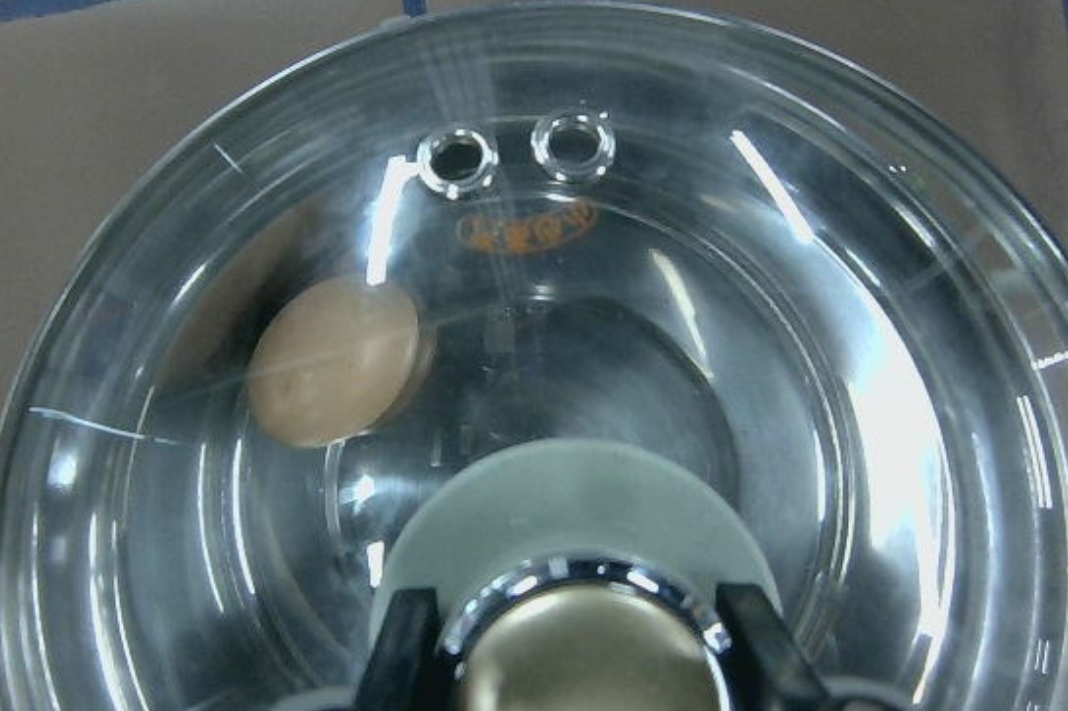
I'm wondering whether the egg is less wide than 30 mm.
=> No.
From where this photo was taken, how far away is the lid?
=> 238 mm.
